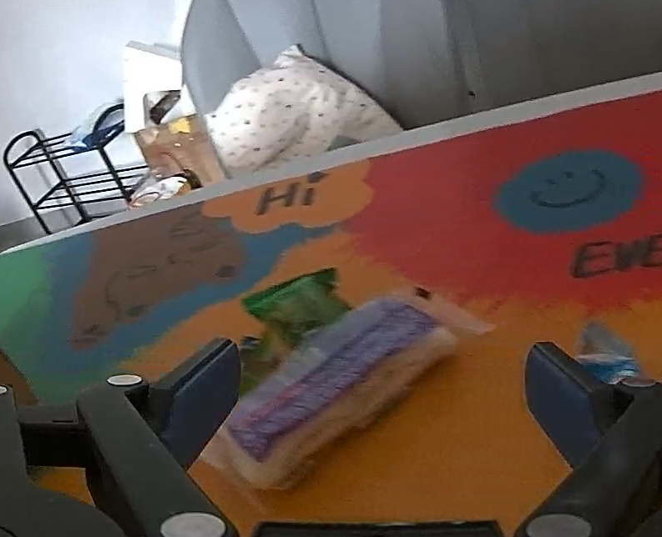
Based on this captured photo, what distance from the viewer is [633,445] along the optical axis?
0.074m

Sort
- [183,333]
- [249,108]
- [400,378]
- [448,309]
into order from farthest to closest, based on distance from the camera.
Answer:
[249,108] > [183,333] > [448,309] > [400,378]

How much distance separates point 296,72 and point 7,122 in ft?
6.340

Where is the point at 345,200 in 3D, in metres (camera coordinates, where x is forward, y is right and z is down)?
(0.456, 0.010, -0.050)

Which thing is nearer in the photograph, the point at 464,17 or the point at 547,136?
the point at 547,136

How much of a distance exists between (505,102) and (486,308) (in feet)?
5.804

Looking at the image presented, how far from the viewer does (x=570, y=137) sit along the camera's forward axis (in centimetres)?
41.0

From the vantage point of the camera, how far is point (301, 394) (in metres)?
0.263

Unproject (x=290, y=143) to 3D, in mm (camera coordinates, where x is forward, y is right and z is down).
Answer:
(976, -66, -197)

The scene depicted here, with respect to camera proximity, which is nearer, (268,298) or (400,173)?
(268,298)

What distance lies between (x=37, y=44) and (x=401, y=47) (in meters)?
1.761

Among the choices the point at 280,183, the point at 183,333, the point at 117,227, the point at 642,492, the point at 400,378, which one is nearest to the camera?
the point at 642,492

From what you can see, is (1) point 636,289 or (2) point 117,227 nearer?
(1) point 636,289

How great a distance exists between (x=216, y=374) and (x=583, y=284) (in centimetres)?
22.9

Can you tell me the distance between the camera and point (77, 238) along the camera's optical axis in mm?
592

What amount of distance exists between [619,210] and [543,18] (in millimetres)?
1638

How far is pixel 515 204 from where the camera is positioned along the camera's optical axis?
37.3 centimetres

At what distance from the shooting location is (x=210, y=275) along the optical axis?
440 mm

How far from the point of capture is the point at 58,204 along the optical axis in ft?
8.206

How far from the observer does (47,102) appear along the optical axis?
2.242 m

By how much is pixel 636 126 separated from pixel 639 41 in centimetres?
161.7

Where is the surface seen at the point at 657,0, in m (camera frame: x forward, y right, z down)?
(1.589, 0.994, -0.805)

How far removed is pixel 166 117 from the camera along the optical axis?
6.335 feet
